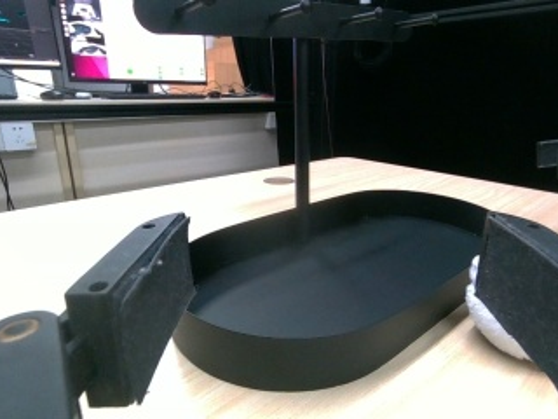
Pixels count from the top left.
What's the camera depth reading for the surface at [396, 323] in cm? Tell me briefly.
19.0 cm or so.
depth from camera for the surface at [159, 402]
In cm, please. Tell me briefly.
Its depth is about 18.0 cm.
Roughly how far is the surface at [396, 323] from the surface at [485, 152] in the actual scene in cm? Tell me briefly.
Looks like 92.6 cm.
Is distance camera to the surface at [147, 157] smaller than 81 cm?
no
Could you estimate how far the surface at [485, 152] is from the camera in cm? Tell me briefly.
Depth: 95.6 cm.
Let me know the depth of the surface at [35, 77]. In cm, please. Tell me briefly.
The camera is 157.0 cm from the surface at [35, 77].
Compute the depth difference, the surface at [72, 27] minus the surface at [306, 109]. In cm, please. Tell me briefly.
It's 118.4 cm deeper.
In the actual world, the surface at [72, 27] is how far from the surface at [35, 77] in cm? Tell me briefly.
Estimated: 26.4 cm.
